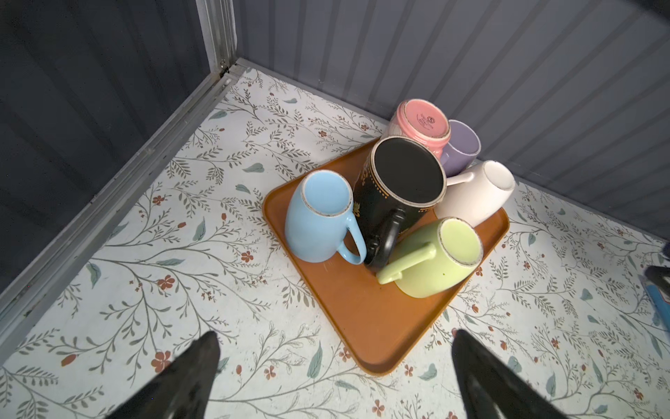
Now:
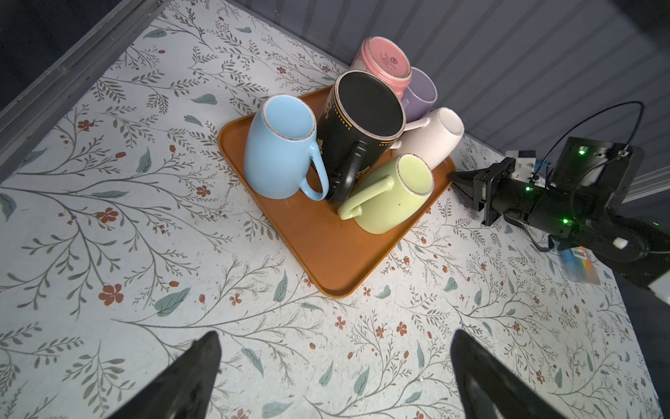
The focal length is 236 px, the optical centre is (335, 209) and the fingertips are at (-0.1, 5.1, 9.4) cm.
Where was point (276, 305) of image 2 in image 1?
[309, 381]
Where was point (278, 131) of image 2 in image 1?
[316, 208]
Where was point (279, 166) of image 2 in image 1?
[317, 235]
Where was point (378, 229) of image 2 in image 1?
[421, 293]
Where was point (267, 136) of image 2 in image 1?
[305, 212]
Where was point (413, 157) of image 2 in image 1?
[457, 221]
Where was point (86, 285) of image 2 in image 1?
[142, 351]
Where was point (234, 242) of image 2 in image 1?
[272, 309]
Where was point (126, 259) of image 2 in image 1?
[177, 326]
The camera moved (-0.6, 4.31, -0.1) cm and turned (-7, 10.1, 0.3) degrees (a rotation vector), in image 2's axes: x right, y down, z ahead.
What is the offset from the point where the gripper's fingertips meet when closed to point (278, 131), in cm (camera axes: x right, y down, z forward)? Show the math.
In image 1: (316, 208)
Lens distortion: small, but non-square pixels can throw off triangulation
Depth by eye ≈ 24.2 cm
Right of the camera ≈ -5.8 cm
Down from the camera ≈ -7.5 cm
From the fingertips = (right, down, depth) − fingertips = (-5.8, -7.5, 24.2) − (-0.1, 5.1, 9.4) = (-5.7, -12.6, 14.8) cm
Would closing now pinch that exact spot? no
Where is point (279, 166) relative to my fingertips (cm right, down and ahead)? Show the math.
In image 1: (317, 235)
Lens distortion: small, but non-square pixels can throw off triangulation
Depth by eye ≈ 26.2 cm
Right of the camera ≈ -6.2 cm
Down from the camera ≈ -4.5 cm
From the fingertips = (right, down, depth) − fingertips = (-6.2, -4.5, 26.2) − (-0.1, 5.1, 9.4) = (-6.1, -9.6, 16.8) cm
Would closing now pinch that exact spot? no
